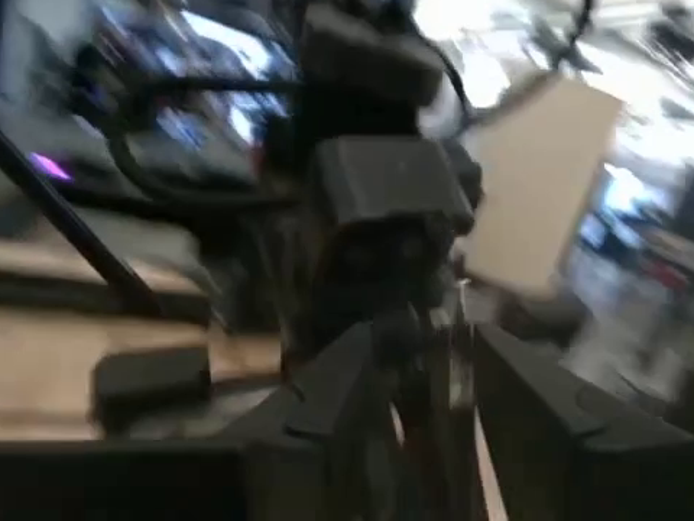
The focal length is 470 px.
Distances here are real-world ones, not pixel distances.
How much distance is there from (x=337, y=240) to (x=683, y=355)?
12.010 feet

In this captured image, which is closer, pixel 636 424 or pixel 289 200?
pixel 636 424

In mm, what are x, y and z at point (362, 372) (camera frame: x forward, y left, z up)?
(80, -3, -19)

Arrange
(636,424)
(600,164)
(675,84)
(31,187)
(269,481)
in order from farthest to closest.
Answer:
(675,84), (600,164), (31,187), (636,424), (269,481)

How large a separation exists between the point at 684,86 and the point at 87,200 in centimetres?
404.4

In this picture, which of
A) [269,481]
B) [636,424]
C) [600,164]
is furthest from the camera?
[600,164]

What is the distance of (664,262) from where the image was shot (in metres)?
3.293

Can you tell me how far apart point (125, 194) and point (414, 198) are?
82.6cm

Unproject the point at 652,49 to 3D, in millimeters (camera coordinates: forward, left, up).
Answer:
(3383, -2328, 1601)

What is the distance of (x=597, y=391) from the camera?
0.070m

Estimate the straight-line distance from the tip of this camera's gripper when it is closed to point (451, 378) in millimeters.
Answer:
54

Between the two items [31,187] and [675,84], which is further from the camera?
[675,84]

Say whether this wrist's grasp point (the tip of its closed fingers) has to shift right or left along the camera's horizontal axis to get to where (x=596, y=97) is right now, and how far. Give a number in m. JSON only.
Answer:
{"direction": "right", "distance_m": 0.268}

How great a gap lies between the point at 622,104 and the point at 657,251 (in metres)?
3.500

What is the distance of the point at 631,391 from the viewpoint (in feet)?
9.355

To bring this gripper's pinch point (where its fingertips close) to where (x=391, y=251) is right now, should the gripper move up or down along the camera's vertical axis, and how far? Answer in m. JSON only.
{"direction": "up", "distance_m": 0.022}

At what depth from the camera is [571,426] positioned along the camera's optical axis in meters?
0.061

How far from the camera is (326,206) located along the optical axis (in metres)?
0.152

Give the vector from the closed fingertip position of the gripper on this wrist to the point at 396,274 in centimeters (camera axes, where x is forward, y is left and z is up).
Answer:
(6.2, 0.0, 1.4)

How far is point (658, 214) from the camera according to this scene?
11.088ft

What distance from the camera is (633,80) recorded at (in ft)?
11.459

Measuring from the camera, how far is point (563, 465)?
6.3cm

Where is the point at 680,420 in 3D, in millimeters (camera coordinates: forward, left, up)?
(2073, -1570, -753)

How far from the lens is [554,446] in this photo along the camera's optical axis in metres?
0.065

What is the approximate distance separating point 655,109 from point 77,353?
4.189 metres

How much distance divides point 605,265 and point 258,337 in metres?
3.846

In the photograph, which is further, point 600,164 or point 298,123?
point 600,164
